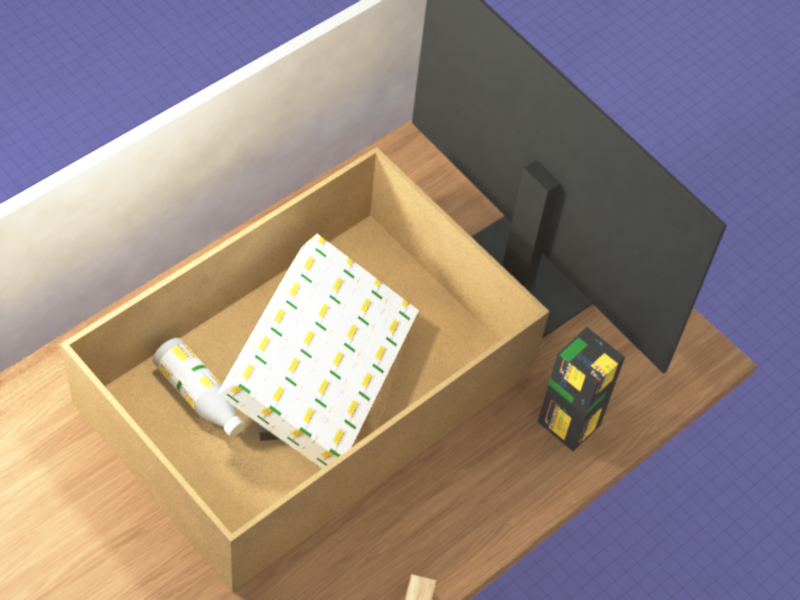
The physical width of the bottle comes out to 0.06 m.
From where the picture was taken, the bottle is about 2.39 m away.
Measured end to end, the bottle is approximately 0.18 m.
For the box seen at (580, 388), the width is 0.10 m.
Seen from the camera, the monitor lies at a depth of 2.37 m.
